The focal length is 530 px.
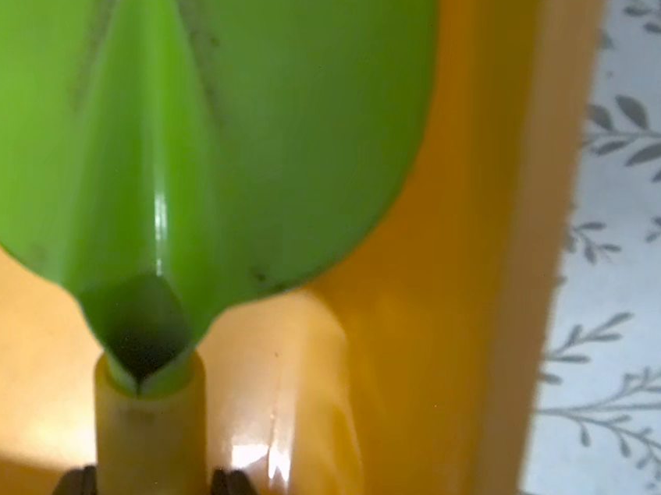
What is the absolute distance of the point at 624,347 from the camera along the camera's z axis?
0.144 meters

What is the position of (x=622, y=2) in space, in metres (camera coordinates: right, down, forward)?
(0.055, -0.046, 0.125)

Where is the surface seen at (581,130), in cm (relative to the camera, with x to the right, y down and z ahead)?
(4.8, -2.3, 12.8)

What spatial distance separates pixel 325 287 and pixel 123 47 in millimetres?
78

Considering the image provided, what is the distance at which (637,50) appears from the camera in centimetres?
12.7

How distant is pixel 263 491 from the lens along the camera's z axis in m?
0.144

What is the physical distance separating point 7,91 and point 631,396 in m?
0.144

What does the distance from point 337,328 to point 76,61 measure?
87mm

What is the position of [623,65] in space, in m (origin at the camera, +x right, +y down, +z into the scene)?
(0.056, -0.035, 0.128)

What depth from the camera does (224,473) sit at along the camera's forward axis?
0.092m

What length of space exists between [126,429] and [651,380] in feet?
0.395

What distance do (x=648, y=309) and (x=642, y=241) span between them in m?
0.014

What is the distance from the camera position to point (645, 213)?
0.447 feet

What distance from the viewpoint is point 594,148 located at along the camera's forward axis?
0.131 m

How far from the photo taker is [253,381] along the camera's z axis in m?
0.136

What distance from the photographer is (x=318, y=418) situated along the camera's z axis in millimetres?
139

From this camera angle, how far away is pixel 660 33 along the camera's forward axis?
0.417 feet
